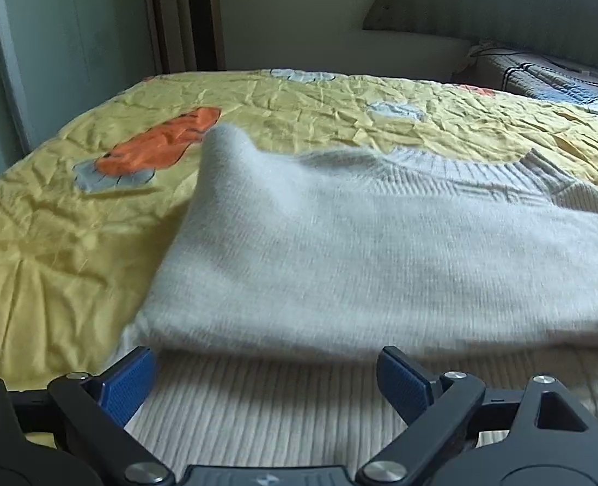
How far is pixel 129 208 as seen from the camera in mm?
299

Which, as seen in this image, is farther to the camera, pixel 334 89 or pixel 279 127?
pixel 334 89

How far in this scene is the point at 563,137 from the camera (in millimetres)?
468

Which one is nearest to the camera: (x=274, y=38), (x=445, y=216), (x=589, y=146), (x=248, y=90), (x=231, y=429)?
(x=231, y=429)

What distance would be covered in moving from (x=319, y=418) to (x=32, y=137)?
90.0 centimetres

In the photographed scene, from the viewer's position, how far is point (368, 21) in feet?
4.12

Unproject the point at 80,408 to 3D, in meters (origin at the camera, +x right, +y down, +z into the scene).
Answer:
(-0.048, 0.036, 0.075)

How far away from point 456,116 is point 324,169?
27.2cm

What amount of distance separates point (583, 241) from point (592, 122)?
0.50 meters

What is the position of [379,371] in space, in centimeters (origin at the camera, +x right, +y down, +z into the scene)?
(2.9, 4.5, 13.7)

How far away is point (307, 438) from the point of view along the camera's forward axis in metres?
0.15

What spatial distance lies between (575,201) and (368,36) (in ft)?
3.93

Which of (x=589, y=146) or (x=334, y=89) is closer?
(x=589, y=146)

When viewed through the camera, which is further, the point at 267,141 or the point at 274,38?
the point at 274,38

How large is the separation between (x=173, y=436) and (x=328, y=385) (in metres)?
0.07

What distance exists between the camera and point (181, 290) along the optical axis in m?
0.19

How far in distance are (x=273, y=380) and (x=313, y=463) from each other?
44 mm

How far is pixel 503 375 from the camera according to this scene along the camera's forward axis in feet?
0.56

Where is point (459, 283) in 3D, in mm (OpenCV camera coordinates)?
(85, 20, 203)

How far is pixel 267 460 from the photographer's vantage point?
142 mm

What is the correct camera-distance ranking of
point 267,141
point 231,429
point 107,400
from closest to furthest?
point 107,400 < point 231,429 < point 267,141

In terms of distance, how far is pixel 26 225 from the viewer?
282mm

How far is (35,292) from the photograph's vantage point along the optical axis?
220mm
